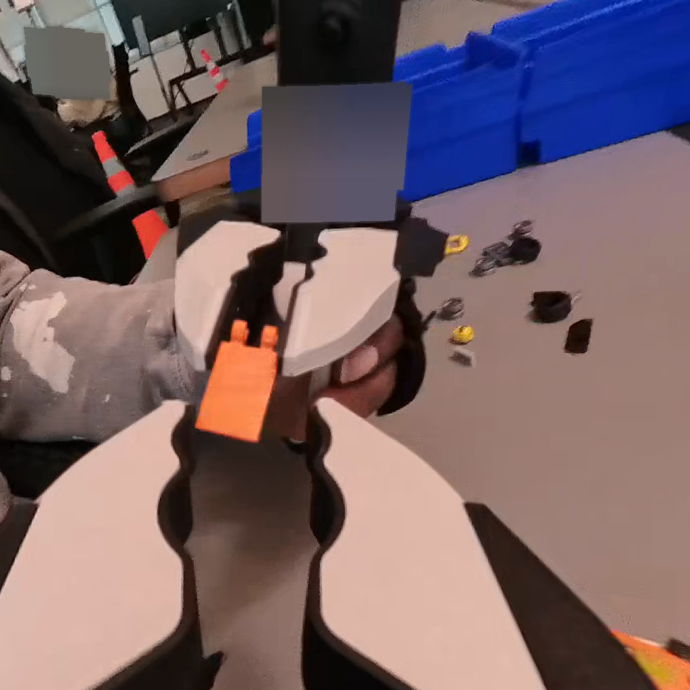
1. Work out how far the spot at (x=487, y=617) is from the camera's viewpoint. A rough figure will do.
7 centimeters or so.
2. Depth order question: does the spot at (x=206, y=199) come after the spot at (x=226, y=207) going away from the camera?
yes
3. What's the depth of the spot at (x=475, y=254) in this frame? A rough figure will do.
Its depth is about 49 centimeters.
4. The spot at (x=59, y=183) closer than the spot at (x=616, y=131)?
no
